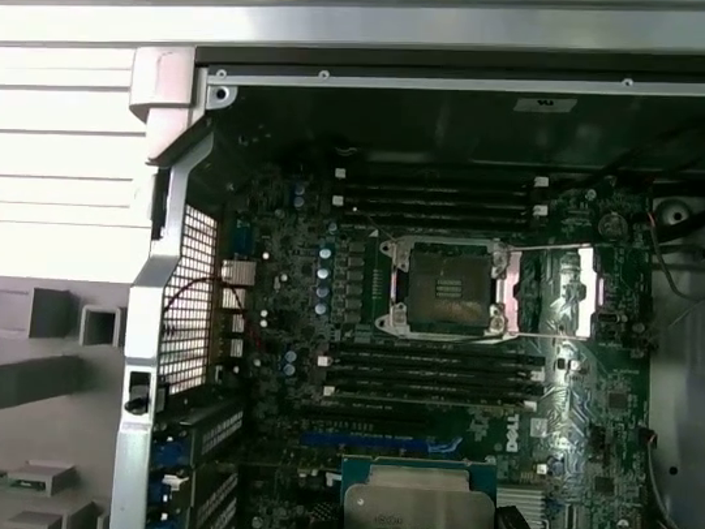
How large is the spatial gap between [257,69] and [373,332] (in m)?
0.194

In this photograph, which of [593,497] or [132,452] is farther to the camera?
[593,497]

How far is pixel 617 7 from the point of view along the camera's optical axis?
0.400m

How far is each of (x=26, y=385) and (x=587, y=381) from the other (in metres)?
0.379

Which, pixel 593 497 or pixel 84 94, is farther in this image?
pixel 84 94

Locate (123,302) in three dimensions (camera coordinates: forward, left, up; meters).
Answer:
(0.391, 0.177, -0.030)

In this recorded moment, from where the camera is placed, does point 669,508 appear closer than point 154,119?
No

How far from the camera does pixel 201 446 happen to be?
272 millimetres

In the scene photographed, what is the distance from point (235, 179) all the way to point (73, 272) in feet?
0.594

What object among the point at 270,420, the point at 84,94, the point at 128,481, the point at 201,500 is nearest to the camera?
the point at 128,481

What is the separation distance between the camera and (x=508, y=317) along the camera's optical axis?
0.349 meters

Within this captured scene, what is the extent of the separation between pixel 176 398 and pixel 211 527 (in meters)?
0.082

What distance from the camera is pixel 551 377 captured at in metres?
0.353

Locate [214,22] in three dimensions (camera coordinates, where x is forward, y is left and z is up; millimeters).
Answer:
(412, 110, 193)

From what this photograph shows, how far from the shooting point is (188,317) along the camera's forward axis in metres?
0.300

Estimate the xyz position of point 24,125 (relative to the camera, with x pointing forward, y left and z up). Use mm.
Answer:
(417, 271, 115)

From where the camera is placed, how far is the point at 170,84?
0.792 feet

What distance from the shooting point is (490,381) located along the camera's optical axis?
1.151 ft

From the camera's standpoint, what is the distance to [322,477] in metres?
0.358

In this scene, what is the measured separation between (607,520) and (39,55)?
558 mm

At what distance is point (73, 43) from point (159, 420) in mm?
334

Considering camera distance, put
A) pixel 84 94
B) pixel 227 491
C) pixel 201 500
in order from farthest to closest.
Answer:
pixel 84 94, pixel 227 491, pixel 201 500

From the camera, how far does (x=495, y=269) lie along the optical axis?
0.359m
